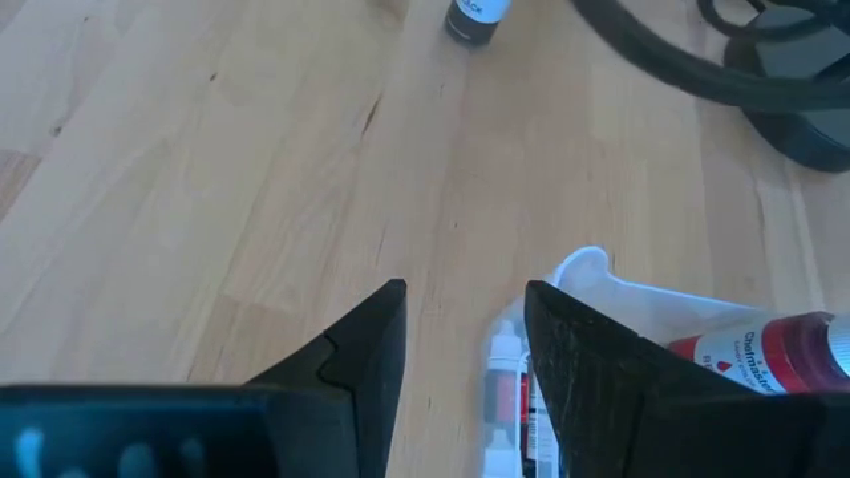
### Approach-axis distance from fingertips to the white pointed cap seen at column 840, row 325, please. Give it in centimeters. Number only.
5.0

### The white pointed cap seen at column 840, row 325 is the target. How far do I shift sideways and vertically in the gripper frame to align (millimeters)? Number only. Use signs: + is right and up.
(154, -35)

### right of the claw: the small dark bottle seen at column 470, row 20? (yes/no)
yes

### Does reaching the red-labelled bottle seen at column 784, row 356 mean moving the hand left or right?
right

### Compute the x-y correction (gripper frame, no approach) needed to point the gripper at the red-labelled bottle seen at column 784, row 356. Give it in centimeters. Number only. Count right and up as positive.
(14.4, -5.5)

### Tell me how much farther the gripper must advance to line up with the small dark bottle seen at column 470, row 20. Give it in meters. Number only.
0.216

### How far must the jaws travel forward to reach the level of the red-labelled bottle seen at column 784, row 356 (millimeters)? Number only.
58

